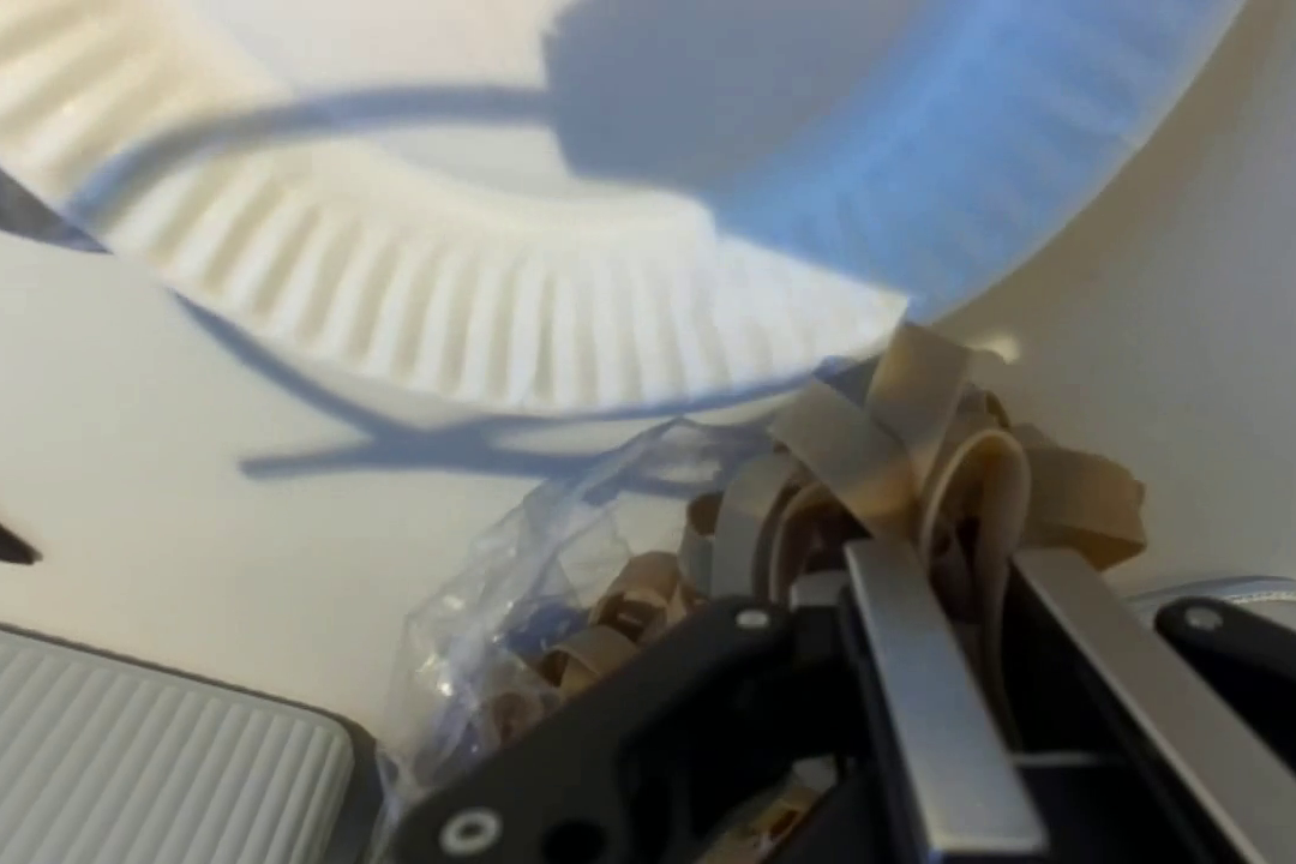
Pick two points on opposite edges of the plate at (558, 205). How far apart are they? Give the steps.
Actual size ~ 18.0 cm
Edge pixels: (54, 206), (1080, 206)
Size in the image = 1080 - 54 = 1026 px
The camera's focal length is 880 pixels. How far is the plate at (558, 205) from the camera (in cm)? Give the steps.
Depth = focal length * actual size / size in the image = 880 * 18.0 / 1026 = 15.4 cm
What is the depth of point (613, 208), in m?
0.17
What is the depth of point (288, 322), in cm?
16.5
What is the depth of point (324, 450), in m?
0.21
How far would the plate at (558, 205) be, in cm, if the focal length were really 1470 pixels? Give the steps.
Depth = focal length * actual size / size in the image = 1470 * 18.0 / 1026 = 25.8 cm
